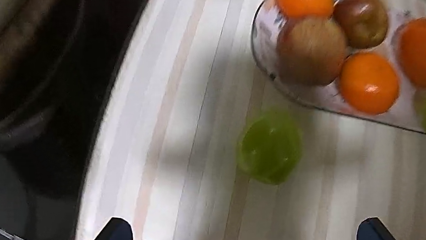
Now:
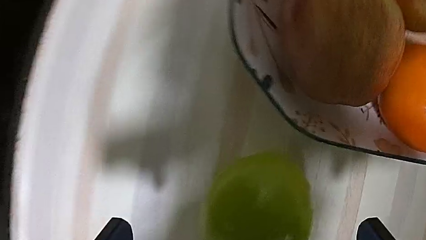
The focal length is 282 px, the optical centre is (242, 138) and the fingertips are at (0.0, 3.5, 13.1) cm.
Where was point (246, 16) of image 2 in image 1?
[260, 43]
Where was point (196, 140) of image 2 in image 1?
[230, 122]
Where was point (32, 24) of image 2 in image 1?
[116, 54]
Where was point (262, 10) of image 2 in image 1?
[268, 41]
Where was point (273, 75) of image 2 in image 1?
[275, 74]
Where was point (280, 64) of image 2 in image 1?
[278, 68]
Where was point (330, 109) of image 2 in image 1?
[308, 91]
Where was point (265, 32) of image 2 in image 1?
[270, 52]
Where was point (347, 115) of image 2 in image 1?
[319, 93]
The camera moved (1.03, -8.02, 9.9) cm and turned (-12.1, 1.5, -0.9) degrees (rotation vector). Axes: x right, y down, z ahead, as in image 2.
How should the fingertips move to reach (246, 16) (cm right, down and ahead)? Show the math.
In image 1: (260, 43)
Lens distortion: small
Corrected for the turn = (260, 43) rotated by (12.1, -1.5, 0.9) degrees = (256, -29)
Disparity in y = -29 - 16 = -45 px
Pixels from centre = -29 - 138 = -167 px
Depth = (focal length · move down - pixels from centre · move ahead) / disparity = (282 · (-8.02) - (-167) · 9.9) / (-45) = (-2261.64 - (-1653.3)) / (-45) = -608.34 / (-45) = 13.5 cm
Right of the camera ≈ 0.2 cm
Down from the camera ≈ -6.3 cm
Offset = (right, down, depth) - fingertips = (0.2, -6.3, 13.5) - (0.0, 3.5, 13.1) = (0.2, -9.8, 0.4) cm
Between the fingers? no
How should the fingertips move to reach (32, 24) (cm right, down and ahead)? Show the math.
In image 1: (116, 54)
Lens distortion: too large to triangulate
Depth by eye ≈ 14.8 cm
Right of the camera ≈ -15.2 cm
Down from the camera ≈ -8.2 cm
Offset = (right, down, depth) - fingertips = (-15.2, -8.2, 14.8) - (0.0, 3.5, 13.1) = (-15.2, -11.7, 1.7) cm
Between the fingers? no
